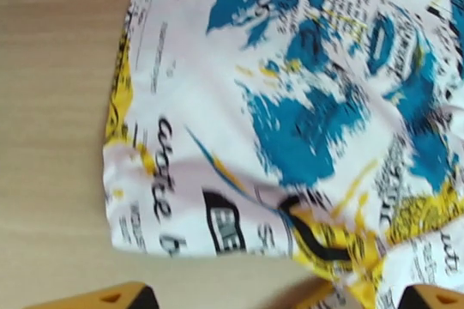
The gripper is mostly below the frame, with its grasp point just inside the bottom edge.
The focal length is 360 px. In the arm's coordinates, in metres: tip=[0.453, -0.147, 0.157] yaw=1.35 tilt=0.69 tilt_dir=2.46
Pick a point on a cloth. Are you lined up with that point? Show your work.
Cloth: at (311, 74)
Where the gripper would land if lowered straight down: (204, 235)
Error right in the picture ~ 0.083 m
Error up in the picture ~ 0.110 m
Picture right, in the arm's axes = (cos(yaw), sin(yaw)) = (cos(1.35), sin(1.35)) = (0.219, 0.976)
Picture up, in the arm's axes = (-sin(yaw), cos(yaw)) = (-0.976, 0.219)
Move = error right * picture right + error up * picture up = 0.083 * (0.219, 0.976) + 0.110 * (-0.976, 0.219) = (-0.089, 0.105) m
Goal = tip + move = (0.453, -0.147) + (-0.089, 0.105) = (0.364, -0.042) m
Length of the move = sqrt((-0.089)**2 + 0.105**2) = 0.138 m
Lined up (within 0.02 m)? 0.138 >= 0.02, so no
